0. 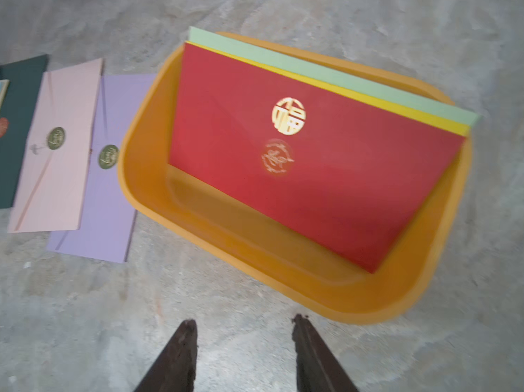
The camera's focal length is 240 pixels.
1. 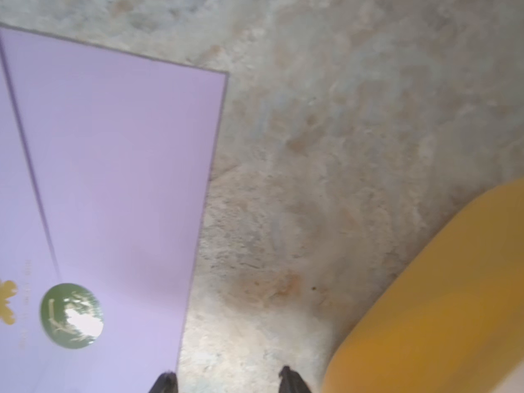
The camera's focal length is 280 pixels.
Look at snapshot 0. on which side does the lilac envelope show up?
left
